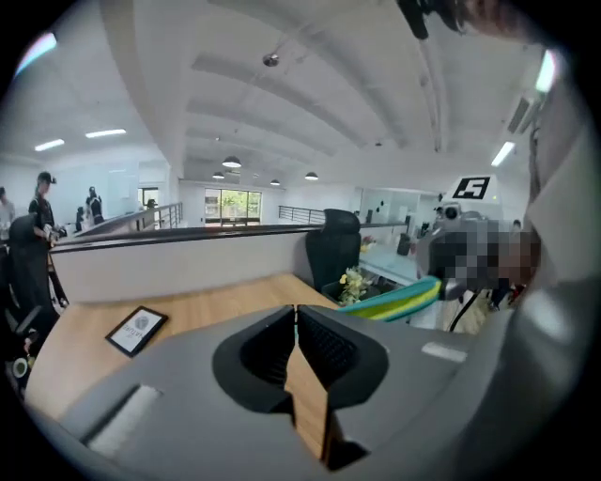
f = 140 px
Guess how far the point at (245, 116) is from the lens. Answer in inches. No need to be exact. ~121 in
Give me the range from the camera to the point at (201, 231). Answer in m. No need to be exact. ~0.58 m
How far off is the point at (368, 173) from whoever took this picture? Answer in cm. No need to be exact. ~443 cm
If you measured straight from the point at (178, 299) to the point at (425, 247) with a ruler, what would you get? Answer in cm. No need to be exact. ~79 cm
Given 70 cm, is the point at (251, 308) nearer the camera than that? Yes
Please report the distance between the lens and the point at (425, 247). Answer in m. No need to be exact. ~0.15 m
